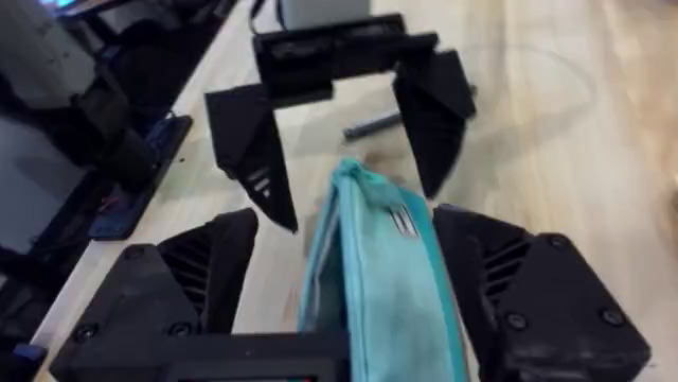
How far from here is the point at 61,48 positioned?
377 millimetres

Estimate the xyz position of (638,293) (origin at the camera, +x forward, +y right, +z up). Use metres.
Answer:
(0.236, 0.180, -0.066)

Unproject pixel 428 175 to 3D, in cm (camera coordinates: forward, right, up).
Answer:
(25.4, 5.6, 0.6)

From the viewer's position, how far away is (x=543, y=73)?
1.209ft

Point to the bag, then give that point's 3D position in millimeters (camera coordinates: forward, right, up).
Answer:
(377,277), at (210, 18, -50)

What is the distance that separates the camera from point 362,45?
9.59 inches

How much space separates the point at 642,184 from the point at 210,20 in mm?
2457

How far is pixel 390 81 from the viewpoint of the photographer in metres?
0.448

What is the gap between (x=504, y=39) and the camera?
1.368ft

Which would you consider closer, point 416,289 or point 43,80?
point 416,289

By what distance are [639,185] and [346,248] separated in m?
0.218

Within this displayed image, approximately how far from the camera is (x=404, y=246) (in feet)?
0.841

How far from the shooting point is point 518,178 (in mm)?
313

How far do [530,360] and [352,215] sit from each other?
14.1 cm

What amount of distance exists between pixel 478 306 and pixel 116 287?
11.7 centimetres

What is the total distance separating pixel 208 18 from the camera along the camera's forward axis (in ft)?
7.582

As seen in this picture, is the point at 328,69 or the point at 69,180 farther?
the point at 69,180

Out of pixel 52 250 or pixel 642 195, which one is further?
pixel 52 250
